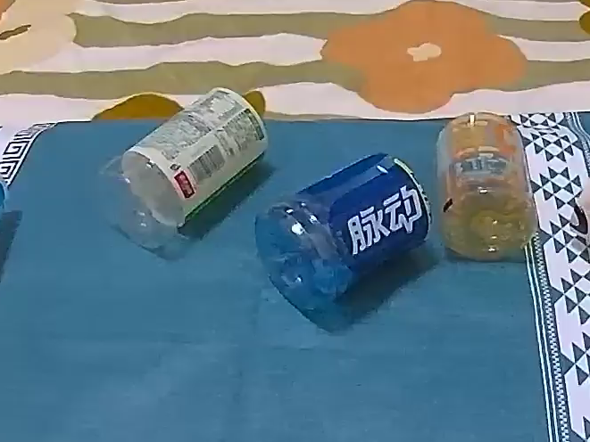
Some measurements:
Measuring sideways from the teal cloth near 386,370, which edge of the frame, left or right, could a ruler reach in the shortest distance? Answer: right
One person says the green-white label near 194,167 is left of the blue cup near 347,241 in the camera view; another says right. Which word did the correct person use: left or right? Answer: left
Rotate this picture by 180°. Which side is the yellow cup near 486,187 on relative to the green-white label near 194,167, left or right? Answer: left
Shove the yellow cup near 486,187 toward the blue cup near 347,241: does it go right or left in this picture? Answer: left
